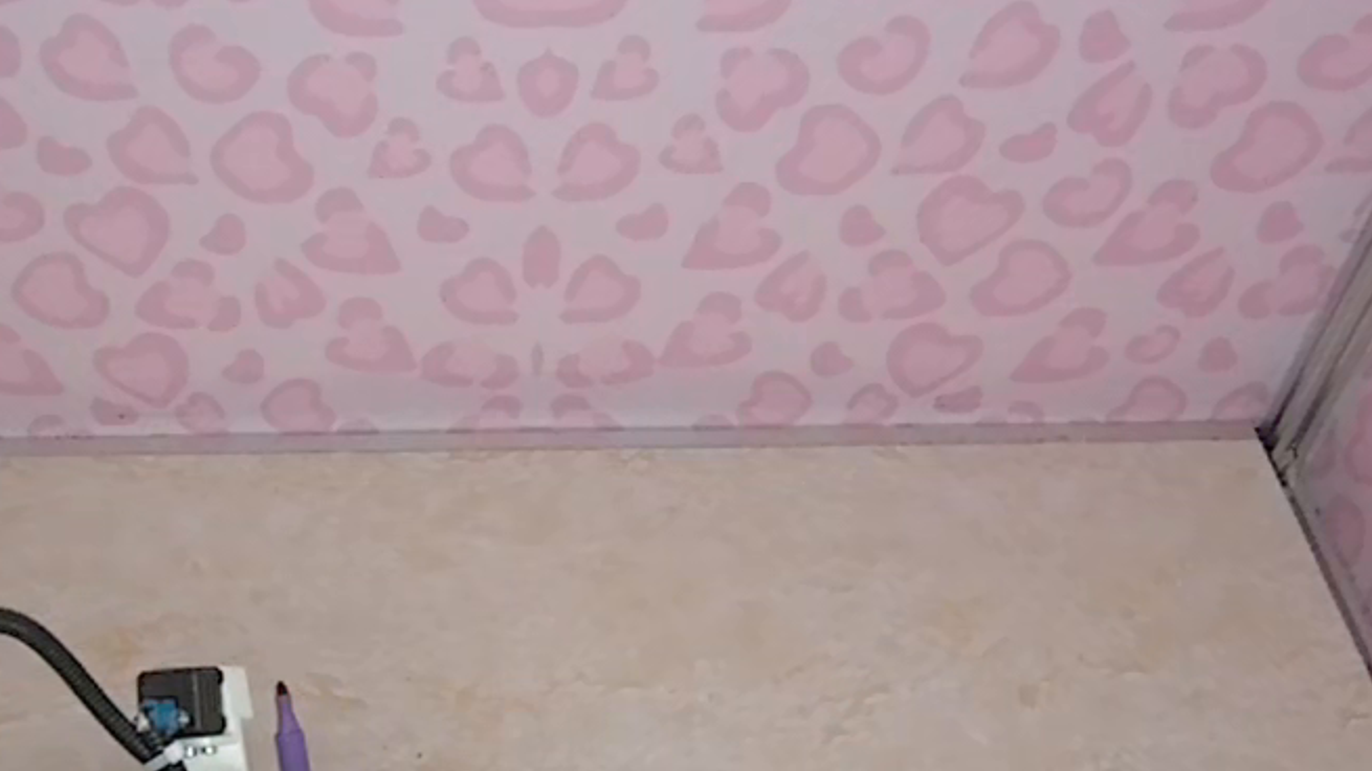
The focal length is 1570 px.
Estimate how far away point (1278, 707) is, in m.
1.070
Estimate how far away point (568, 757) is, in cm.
104.7
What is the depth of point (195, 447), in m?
1.241
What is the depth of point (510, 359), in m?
1.217
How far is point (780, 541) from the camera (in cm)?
117.3
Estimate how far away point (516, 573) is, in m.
1.161
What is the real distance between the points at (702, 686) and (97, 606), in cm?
43.9
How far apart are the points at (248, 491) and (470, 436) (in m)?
0.184
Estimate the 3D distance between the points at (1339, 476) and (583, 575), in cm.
60.3
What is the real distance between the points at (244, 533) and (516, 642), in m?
0.230
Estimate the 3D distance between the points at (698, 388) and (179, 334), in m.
0.405
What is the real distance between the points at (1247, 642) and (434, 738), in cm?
58.0
